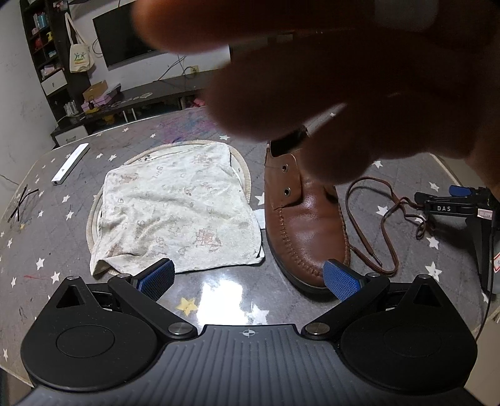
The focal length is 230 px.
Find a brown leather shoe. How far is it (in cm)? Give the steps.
Position in the image: (299, 218)
Opposite edges: (265, 225), (339, 205)
Apparent size = sqrt((339 - 265)^2 + (225 - 205)^2) = 77 px
True size ≈ 9.3 cm
Depth = focal length * true size / apparent size = 230 * 9.3 / 77 = 27.8 cm
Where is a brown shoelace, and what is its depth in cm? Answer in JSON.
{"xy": [387, 212], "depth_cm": 30.4}
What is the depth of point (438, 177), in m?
0.349
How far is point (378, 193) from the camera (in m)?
0.337
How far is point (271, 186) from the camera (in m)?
0.295
